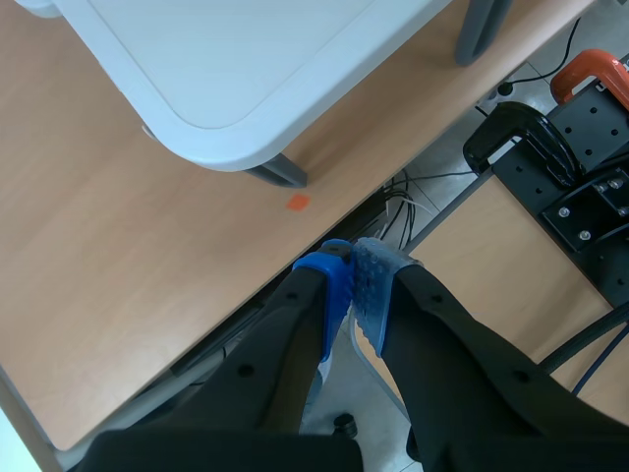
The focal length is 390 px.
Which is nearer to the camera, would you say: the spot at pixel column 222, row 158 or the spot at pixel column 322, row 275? The spot at pixel column 322, row 275
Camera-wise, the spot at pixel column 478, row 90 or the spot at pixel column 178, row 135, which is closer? The spot at pixel column 178, row 135
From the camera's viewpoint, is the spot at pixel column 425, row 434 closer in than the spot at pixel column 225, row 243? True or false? True
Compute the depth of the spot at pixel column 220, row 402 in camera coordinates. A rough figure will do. 6 centimeters
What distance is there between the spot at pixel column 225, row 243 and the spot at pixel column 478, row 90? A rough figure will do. 35 centimeters
